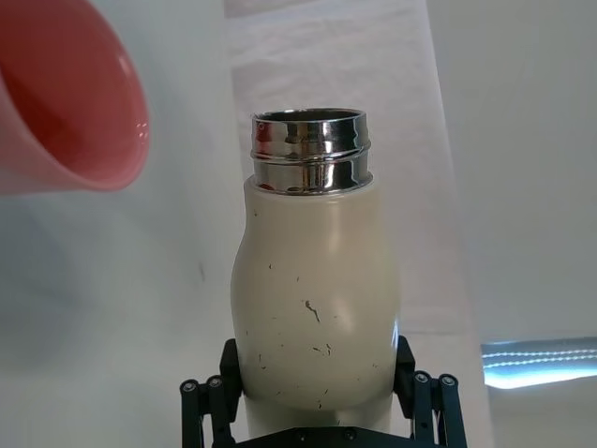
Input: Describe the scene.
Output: A cream bottle with a shiny metal neck and small dark marks sits between black gripper fingers. A pink cup-like object is partly in view at the upper left. The background is pale, with a bright bluish strip at the right.
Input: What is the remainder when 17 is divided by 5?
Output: The remainder is 2.
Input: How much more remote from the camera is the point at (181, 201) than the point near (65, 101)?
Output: My estimate is 19.7cm.
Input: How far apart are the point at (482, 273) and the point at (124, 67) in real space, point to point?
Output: Close to 74.6cm.
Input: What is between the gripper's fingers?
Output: A cream bottle with a metal neck
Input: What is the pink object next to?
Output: The pink object is next to the cream bottle, on its left.
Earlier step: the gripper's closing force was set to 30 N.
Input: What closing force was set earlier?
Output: 30 N
